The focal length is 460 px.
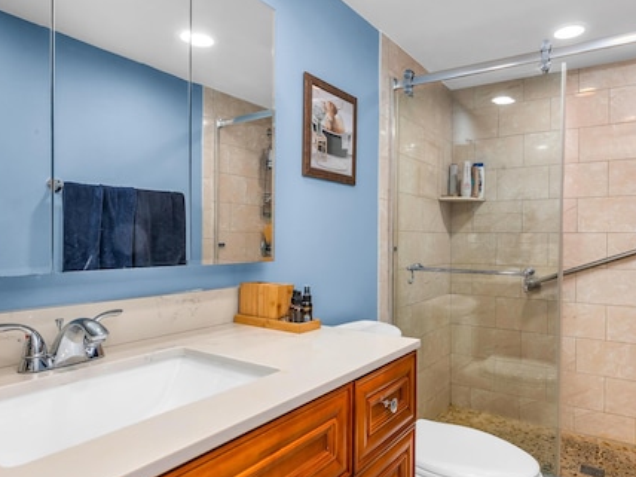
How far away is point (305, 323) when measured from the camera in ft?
4.65

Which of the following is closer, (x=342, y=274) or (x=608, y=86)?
(x=342, y=274)

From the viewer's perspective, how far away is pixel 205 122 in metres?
1.39

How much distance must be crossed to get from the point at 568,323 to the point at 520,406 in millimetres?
763

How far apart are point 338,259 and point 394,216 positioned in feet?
1.81

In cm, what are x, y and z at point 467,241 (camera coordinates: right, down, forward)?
(84, 2, 251)

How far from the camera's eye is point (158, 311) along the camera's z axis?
1304mm

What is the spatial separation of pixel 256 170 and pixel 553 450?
1.88m

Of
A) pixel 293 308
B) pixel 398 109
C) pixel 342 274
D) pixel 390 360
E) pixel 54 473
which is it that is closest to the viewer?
pixel 54 473

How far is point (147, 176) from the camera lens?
4.11 feet

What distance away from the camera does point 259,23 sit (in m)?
1.58

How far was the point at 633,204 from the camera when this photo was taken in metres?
2.51

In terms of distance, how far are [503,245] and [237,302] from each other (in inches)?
59.0

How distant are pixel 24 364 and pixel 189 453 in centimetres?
54

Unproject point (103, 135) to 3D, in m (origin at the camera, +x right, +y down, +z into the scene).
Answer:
(-0.52, -0.25, 1.15)

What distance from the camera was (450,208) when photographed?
2566 millimetres

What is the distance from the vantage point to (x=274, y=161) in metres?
1.66

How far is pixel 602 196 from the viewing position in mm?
2606

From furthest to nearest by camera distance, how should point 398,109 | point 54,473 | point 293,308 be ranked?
point 398,109, point 293,308, point 54,473

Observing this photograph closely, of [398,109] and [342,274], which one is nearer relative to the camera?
[342,274]

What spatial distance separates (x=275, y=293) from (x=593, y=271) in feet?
7.09

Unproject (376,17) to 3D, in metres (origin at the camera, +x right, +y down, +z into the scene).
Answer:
(0.28, -1.05, 2.16)
